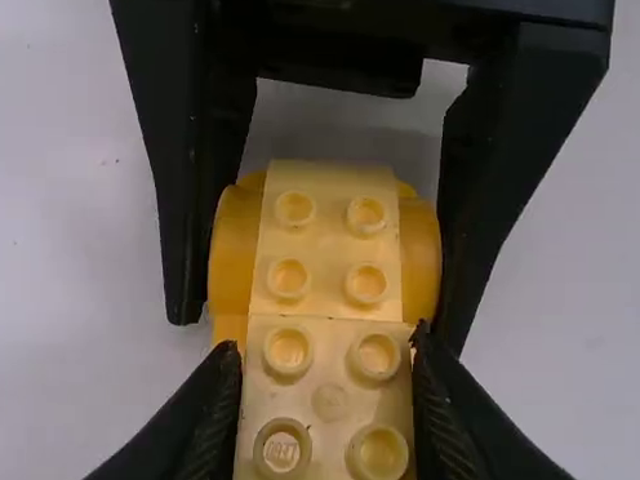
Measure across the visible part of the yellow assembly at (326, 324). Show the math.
Actual size ≈ 4.5 cm
Endpoints: (213, 324), (414, 324)
Apparent size = 414 - 213 = 201 px
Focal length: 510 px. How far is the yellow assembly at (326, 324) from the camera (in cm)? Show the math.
Distance = focal length × actual size / apparent size = 510 × 4.5 / 201 = 11.4 cm
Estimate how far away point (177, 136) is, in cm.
10.7
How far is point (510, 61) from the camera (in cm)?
9.6
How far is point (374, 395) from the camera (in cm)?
9.2
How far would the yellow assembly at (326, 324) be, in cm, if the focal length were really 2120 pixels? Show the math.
Distance = focal length × actual size / apparent size = 2120 × 4.5 / 201 = 47.5 cm
